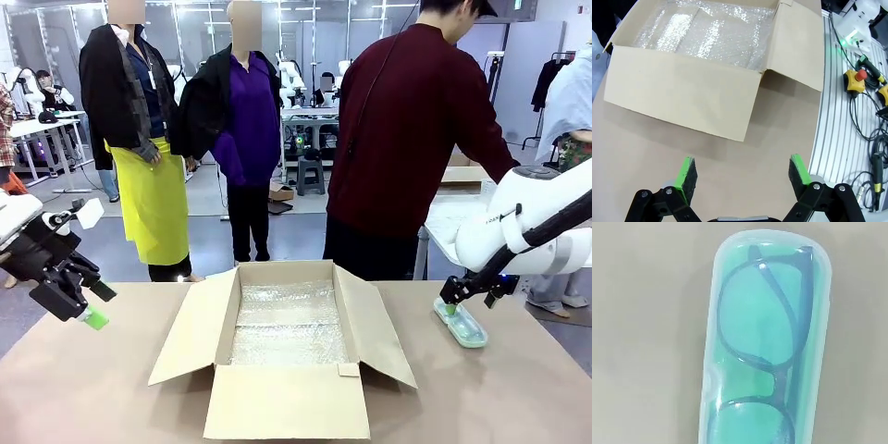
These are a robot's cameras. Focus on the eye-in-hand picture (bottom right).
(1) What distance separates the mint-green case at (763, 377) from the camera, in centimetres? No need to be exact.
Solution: The depth is 19 cm.
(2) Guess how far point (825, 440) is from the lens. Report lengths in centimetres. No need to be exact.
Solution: It's 21 cm away.
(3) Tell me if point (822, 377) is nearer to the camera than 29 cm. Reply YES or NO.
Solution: YES
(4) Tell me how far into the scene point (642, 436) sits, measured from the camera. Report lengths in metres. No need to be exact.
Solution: Estimated at 0.21 m.
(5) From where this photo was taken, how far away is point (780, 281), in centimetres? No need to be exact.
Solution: I'd say 19 cm.
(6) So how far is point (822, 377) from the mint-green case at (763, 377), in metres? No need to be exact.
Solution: ~0.04 m
